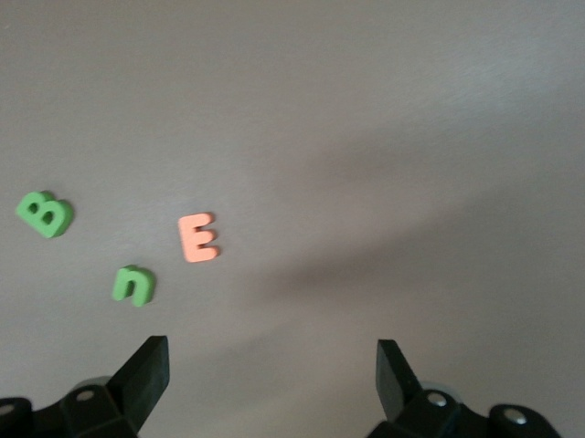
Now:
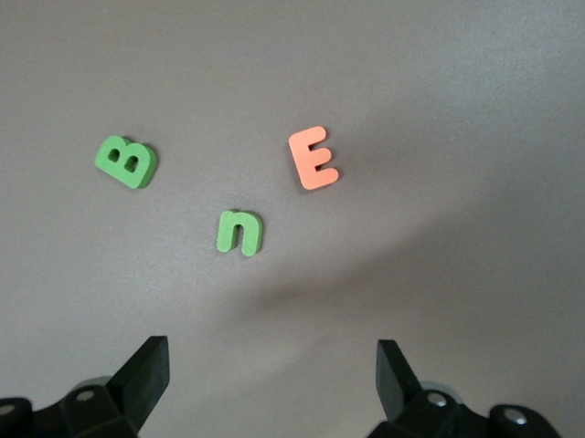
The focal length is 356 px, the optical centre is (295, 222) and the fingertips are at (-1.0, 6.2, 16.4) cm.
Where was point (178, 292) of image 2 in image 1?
[79, 326]
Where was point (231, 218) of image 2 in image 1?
[126, 275]
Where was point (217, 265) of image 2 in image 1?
[111, 310]
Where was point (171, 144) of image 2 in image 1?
[84, 203]
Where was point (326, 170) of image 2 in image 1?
[207, 248]
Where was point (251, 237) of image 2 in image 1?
[140, 292]
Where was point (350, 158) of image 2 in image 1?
[230, 239]
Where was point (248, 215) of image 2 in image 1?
[140, 275]
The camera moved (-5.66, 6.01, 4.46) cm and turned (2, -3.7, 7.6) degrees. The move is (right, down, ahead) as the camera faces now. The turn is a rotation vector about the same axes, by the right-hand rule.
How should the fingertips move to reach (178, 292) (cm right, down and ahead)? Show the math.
In image 1: (79, 326)
Lens distortion: small
With the camera's turn undone = (79, 326) rotated by (-2, 3.7, -7.6) degrees = (123, 361)
Disparity in y = 361 - 292 = 69 px
Pixels from centre = 361 - 222 = 139 px
Depth = (focal length · move down - pixels from centre · move ahead) / disparity = (356 · 6.01 - 139 · 4.46) / 69 = (2139.56 - 619.94) / 69 = 1519.62 / 69 = 22.0 cm
Right of the camera = (x - centre x) · depth / focal length = (178 - 295) · 22.0 / 356 = -7.2 cm
Down from the camera = (y - centre y) · depth / focal length = (292 - 222) · 22.0 / 356 = 4.3 cm
Offset = (right, down, depth) - fingertips = (-7.2, 4.3, 22.0) - (-1.0, 6.2, 16.4) = (-6.2, -1.9, 5.6) cm
Between the fingers? no
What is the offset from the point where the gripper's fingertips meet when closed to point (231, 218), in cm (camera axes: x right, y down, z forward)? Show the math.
In image 1: (126, 275)
Lens distortion: small
With the camera's turn undone = (126, 275) rotated by (-2, 3.7, -7.6) degrees = (161, 306)
Disparity in y = 306 - 218 = 88 px
Pixels from centre = 306 - 222 = 84 px
Depth = (focal length · move down - pixels from centre · move ahead) / disparity = (356 · 6.01 - 84 · 4.46) / 88 = (2139.56 - 374.64) / 88 = 1764.92 / 88 = 20.1 cm
Right of the camera = (x - centre x) · depth / focal length = (231 - 295) · 20.1 / 356 = -3.6 cm
Down from the camera = (y - centre y) · depth / focal length = (218 - 222) · 20.1 / 356 = -0.2 cm
Offset = (right, down, depth) - fingertips = (-3.6, -0.2, 20.1) - (-1.0, 6.2, 16.4) = (-2.6, -6.4, 3.7) cm
Between the fingers? no
